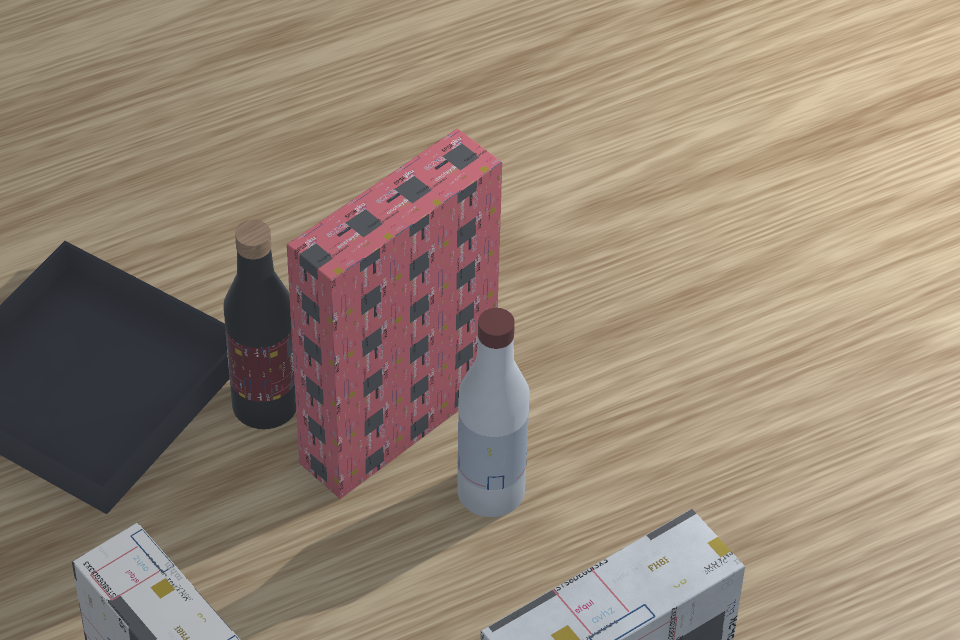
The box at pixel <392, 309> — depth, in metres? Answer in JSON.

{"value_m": 2.25}

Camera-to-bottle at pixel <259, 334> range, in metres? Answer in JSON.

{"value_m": 2.32}

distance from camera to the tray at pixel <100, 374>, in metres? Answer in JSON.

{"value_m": 2.46}

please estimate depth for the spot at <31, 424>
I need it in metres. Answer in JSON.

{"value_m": 2.42}

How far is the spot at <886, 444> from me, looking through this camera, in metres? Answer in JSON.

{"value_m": 2.42}

